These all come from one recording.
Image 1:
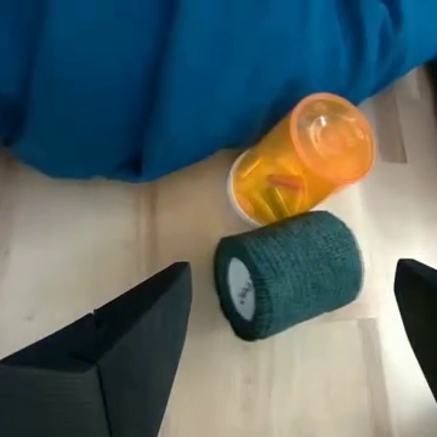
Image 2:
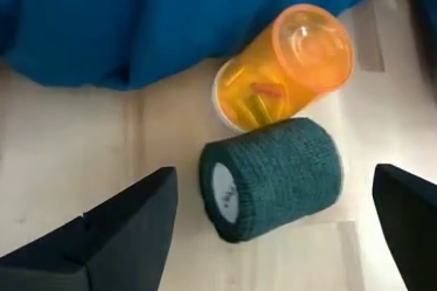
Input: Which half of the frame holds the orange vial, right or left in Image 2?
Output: right
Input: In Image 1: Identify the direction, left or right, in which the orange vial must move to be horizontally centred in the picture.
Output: left
